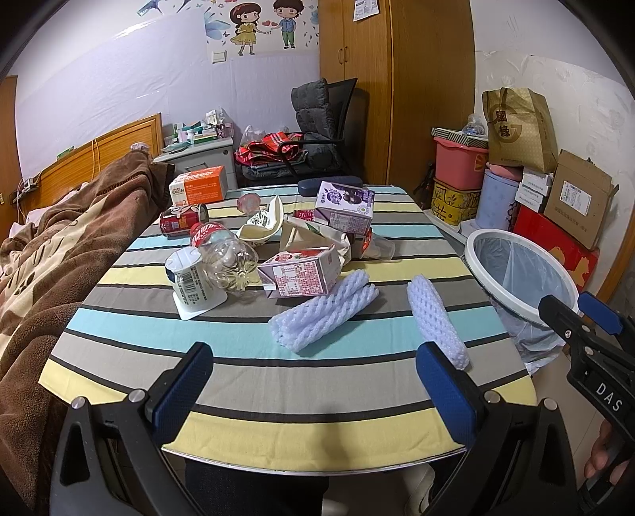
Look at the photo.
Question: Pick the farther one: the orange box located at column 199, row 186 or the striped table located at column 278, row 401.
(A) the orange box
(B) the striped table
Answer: (A)

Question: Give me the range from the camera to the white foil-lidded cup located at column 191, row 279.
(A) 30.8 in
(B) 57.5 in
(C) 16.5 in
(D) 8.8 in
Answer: (D)

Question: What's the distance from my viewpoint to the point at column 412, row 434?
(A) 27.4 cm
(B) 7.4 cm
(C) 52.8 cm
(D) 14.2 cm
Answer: (D)

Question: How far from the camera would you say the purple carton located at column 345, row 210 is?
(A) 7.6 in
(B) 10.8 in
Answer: (B)

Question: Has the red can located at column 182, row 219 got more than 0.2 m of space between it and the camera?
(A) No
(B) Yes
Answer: (B)

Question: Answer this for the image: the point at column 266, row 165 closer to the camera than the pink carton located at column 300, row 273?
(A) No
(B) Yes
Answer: (A)

